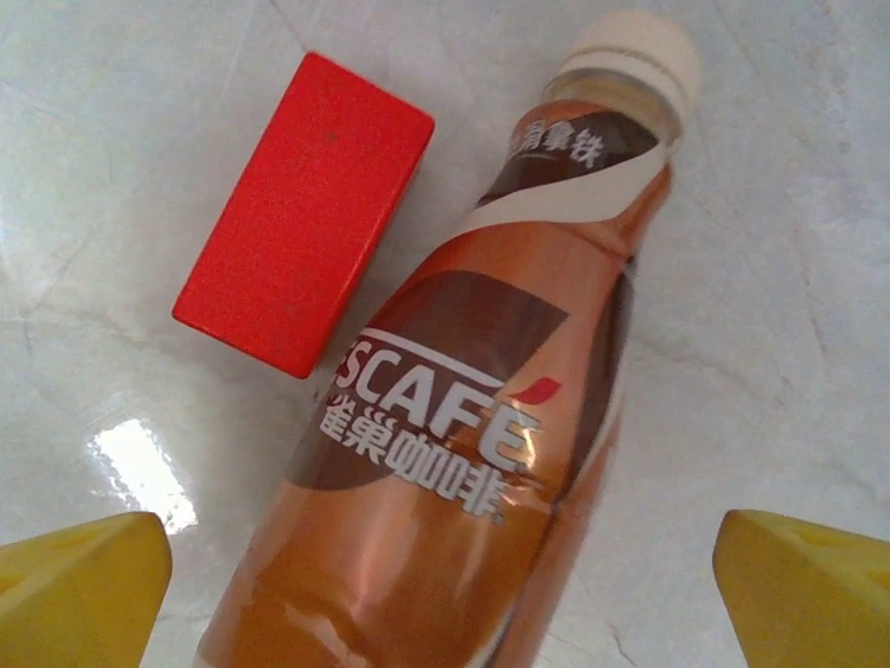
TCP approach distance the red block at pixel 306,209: 3.7 centimetres
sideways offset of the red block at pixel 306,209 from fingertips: 2.6 centimetres left
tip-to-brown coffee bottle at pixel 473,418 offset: 0.5 centimetres right, 2.2 centimetres up and 0.5 centimetres forward
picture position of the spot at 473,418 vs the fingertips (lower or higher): higher
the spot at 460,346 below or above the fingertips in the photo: above
